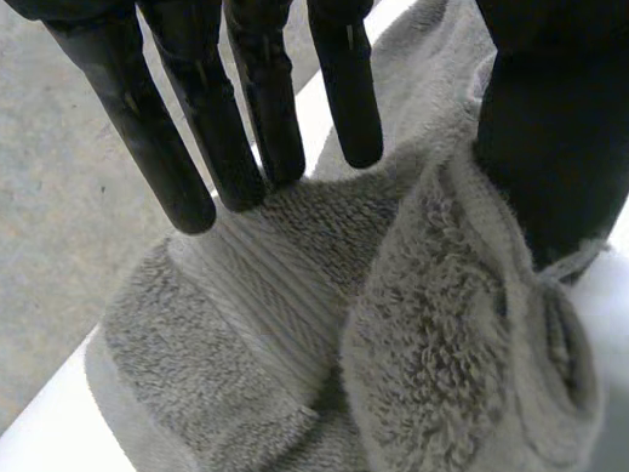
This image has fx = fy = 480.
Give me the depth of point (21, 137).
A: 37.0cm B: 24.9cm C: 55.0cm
C: 55.0cm
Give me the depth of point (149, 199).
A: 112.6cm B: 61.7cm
B: 61.7cm
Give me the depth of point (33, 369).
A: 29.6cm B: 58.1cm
B: 58.1cm
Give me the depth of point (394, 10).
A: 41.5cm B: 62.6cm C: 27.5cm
B: 62.6cm
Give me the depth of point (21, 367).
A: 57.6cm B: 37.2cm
A: 57.6cm
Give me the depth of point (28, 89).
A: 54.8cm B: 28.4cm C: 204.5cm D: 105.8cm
A: 54.8cm
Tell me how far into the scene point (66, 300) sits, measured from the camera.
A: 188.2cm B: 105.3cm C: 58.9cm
C: 58.9cm
